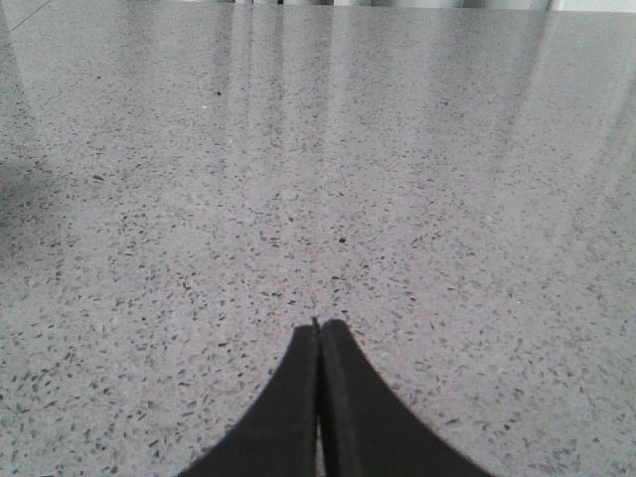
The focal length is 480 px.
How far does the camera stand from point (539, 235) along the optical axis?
23.5cm

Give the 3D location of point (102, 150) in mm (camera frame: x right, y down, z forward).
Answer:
(-122, -43, 273)

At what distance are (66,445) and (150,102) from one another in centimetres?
24.0

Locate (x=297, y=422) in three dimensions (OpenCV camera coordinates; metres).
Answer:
(-0.004, 0.029, 0.074)

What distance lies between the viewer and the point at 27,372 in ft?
0.523

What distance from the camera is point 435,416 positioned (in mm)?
155

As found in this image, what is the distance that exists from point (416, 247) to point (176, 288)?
10.5 centimetres

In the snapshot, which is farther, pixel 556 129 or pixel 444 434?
pixel 556 129

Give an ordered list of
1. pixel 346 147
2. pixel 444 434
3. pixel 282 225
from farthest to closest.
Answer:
1. pixel 346 147
2. pixel 282 225
3. pixel 444 434

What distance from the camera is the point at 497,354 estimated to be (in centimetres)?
17.6

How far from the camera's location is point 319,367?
92 millimetres

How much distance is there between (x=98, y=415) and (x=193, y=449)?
3.2cm

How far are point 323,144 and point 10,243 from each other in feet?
0.553

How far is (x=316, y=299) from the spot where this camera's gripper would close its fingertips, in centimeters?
7.5

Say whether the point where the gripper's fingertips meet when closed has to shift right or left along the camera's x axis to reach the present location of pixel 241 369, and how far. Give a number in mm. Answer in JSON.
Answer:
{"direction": "left", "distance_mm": 28}

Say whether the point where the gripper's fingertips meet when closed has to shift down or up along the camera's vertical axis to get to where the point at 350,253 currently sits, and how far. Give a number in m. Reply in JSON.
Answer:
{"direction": "up", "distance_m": 0.020}

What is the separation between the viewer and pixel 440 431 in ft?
0.495

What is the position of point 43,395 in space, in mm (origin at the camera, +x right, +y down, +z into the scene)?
(-87, 52, 153)

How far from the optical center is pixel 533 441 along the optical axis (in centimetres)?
15.0

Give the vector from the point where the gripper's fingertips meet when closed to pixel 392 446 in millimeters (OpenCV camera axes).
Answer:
(9, -2, -51)

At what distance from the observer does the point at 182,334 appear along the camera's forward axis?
175mm

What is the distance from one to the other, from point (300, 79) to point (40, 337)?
27.0 centimetres

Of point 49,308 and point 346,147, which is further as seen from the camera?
point 346,147

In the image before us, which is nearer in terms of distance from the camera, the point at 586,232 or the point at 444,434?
the point at 444,434

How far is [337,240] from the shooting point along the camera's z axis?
0.221 m

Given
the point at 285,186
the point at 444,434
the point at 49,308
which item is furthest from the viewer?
the point at 285,186

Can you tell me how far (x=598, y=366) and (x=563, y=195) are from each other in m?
0.116
